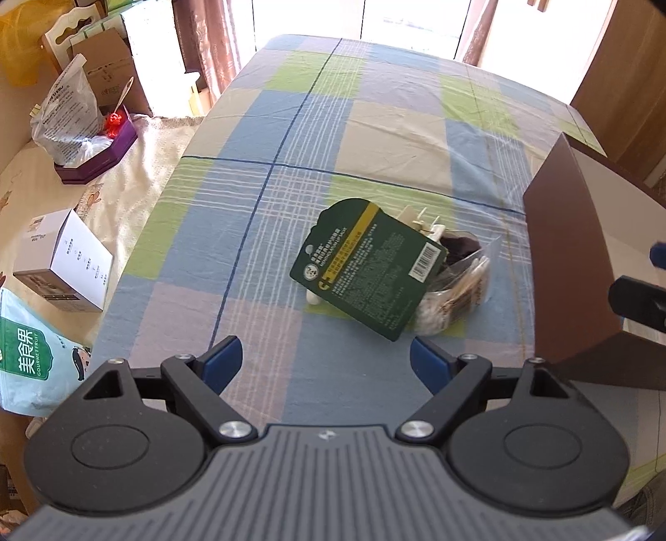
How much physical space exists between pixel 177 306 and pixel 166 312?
0.01m

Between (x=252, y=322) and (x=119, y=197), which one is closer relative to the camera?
(x=252, y=322)

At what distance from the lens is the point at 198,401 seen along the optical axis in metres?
0.07

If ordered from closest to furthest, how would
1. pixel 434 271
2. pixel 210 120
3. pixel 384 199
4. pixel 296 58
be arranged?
1. pixel 434 271
2. pixel 384 199
3. pixel 210 120
4. pixel 296 58

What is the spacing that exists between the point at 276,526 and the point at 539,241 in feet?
1.20

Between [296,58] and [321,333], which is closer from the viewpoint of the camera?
[321,333]

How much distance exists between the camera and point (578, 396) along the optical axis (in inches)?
2.36

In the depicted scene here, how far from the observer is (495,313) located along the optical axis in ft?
0.89

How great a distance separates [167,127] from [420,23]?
1.44m

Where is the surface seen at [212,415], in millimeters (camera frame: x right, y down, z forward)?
(-27, 36, 64)

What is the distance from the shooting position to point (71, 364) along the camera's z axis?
13.79 inches

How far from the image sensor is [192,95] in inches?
44.93

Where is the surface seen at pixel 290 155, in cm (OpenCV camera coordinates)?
(-4.3, -13.2, 35.7)

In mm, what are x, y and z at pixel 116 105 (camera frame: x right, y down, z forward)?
(-712, -541, 768)

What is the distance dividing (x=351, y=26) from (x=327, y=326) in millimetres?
1701

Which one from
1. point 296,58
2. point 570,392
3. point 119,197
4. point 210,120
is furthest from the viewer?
point 119,197

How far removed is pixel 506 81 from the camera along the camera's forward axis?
539 mm

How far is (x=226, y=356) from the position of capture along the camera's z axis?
0.12m

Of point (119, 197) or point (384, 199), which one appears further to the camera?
point (119, 197)

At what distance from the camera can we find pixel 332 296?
24.3cm

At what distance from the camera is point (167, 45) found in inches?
34.41

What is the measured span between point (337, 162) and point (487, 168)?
8.25 inches

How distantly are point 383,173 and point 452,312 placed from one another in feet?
0.63
